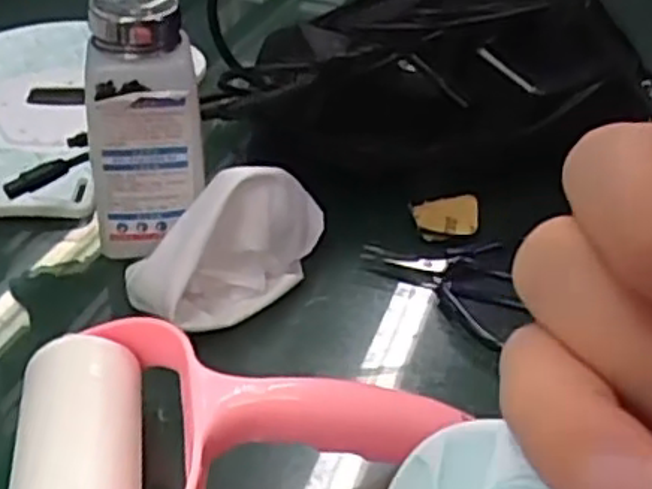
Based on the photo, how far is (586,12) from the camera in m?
0.52

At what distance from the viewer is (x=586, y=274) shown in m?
0.12

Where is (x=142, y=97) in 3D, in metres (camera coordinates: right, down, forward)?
(-0.081, -0.065, 0.372)

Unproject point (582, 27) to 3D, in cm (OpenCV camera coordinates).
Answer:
(16.0, -13.5, 51.7)

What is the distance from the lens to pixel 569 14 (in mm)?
518

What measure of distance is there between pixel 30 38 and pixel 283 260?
32.3cm

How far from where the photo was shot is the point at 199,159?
400 millimetres

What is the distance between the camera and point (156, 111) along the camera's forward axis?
379 millimetres

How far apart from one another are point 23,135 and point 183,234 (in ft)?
0.60

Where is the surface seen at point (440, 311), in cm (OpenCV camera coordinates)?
(5.6, 3.3, 40.9)

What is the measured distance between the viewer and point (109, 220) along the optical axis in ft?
1.34

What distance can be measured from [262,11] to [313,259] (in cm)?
118.5

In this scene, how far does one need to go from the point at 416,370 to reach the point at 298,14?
127.3cm

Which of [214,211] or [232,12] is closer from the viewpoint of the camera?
[214,211]

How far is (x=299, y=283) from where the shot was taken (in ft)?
1.37

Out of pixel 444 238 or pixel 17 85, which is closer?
pixel 444 238

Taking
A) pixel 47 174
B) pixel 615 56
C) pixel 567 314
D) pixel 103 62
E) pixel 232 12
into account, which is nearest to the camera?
pixel 567 314

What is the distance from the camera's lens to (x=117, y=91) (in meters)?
0.37

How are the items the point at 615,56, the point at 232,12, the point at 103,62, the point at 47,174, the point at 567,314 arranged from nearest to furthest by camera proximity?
1. the point at 567,314
2. the point at 103,62
3. the point at 47,174
4. the point at 615,56
5. the point at 232,12

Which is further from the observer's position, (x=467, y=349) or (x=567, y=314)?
(x=467, y=349)

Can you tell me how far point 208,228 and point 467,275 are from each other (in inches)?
5.44

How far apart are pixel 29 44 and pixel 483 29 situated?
33.0 cm

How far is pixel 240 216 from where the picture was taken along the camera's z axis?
1.246 feet
